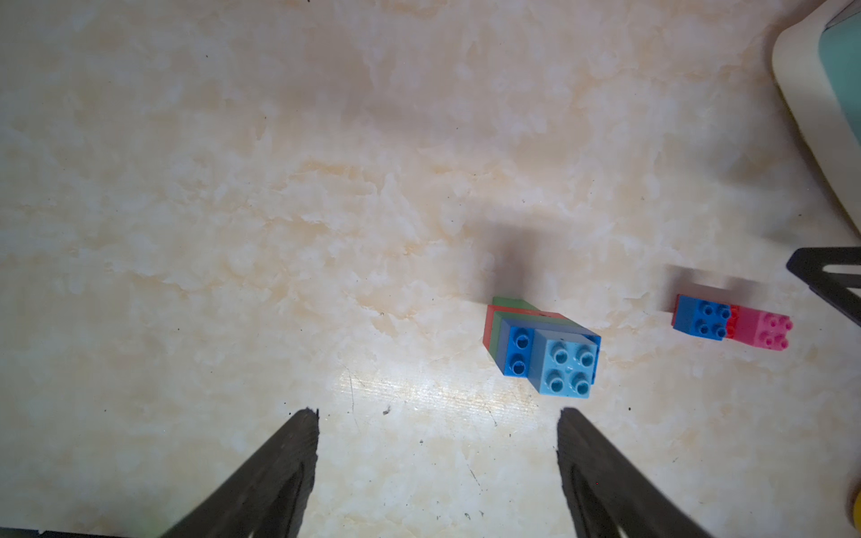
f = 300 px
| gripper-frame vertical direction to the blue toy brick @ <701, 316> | down |
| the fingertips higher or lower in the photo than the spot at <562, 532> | higher |
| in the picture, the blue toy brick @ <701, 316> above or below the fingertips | above |
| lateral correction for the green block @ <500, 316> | right |
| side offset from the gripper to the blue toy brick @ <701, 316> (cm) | 24.2 right |
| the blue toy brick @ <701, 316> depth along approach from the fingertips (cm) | 15.7 |
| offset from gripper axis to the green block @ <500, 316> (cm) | 5.0 right; 4.4 down |
